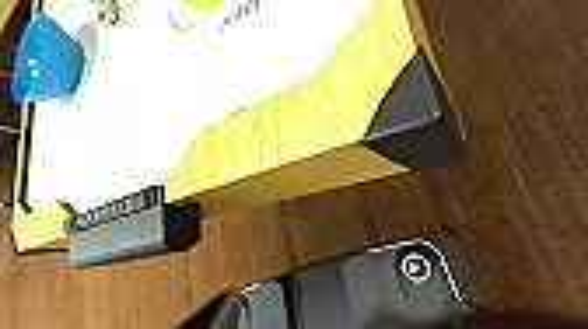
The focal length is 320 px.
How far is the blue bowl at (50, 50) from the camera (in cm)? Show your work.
Real span ≈ 11.9 cm
Opposite edges: (44, 96), (55, 24)
Span in the image = sqrt((55 - 44)^2 + (96 - 24)^2) = 73 px
Depth = focal length * real span / span in the image = 320 * 11.9 / 73 = 52.2 cm
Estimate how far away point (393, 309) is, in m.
0.643
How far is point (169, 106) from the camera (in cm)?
36.5
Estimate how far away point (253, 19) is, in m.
0.303
